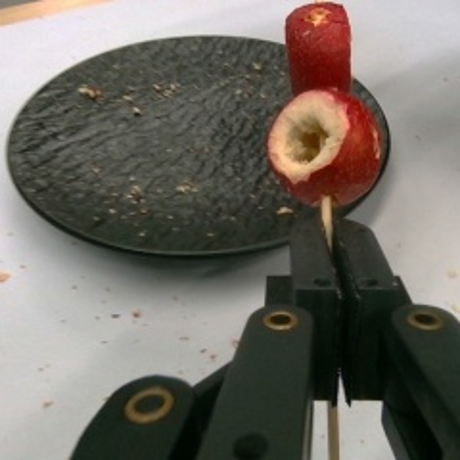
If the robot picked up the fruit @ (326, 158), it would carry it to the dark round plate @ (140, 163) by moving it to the left in the frame.
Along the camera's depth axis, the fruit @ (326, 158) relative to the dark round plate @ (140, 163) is closer.
